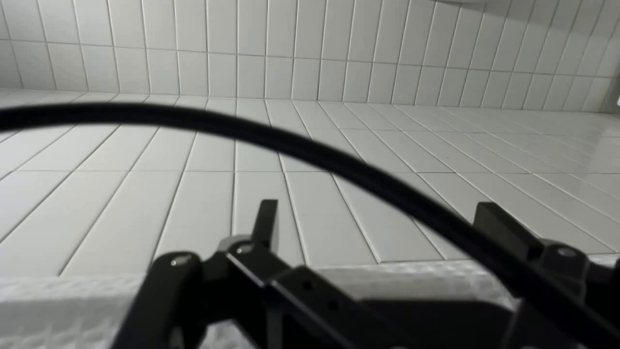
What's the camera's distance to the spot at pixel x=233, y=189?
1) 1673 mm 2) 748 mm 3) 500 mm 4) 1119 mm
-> 3
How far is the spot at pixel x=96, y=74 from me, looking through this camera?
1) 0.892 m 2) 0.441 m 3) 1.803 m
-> 1
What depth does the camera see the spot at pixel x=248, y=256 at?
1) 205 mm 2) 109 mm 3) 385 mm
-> 2
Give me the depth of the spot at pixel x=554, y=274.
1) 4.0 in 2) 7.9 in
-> 1
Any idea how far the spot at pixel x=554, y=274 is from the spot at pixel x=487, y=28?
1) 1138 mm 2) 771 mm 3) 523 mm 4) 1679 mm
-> 1
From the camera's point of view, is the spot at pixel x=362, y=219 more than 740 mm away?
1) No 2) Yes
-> 1
